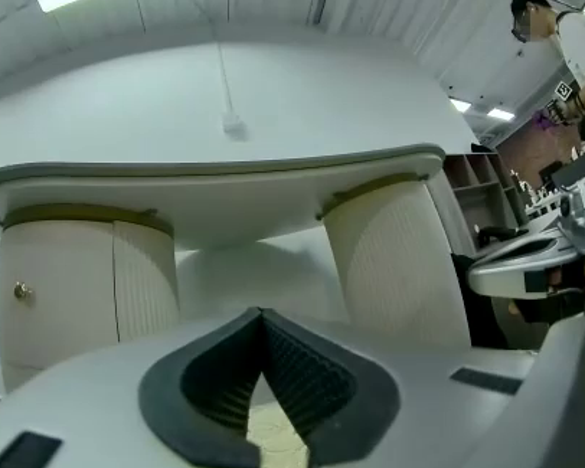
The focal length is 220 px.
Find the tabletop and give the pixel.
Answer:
(212, 176)

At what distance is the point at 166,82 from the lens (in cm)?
89.1

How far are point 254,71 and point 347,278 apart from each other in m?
1.216

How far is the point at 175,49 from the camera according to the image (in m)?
0.999

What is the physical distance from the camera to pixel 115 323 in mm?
245

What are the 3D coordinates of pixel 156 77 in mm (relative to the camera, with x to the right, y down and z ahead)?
(-759, -895, 891)

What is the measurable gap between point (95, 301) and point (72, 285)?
0.040m

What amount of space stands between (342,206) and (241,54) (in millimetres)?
1291

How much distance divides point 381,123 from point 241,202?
43.43 inches

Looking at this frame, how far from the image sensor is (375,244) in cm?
45.7

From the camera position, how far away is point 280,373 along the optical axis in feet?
0.317

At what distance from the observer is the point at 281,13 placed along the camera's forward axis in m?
1.256

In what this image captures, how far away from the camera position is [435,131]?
4.065 feet

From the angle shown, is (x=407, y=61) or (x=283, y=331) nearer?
(x=283, y=331)

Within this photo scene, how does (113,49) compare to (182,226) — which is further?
(113,49)

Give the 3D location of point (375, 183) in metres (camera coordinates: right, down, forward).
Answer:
(0.183, -0.106, 0.461)

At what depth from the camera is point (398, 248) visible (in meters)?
0.437
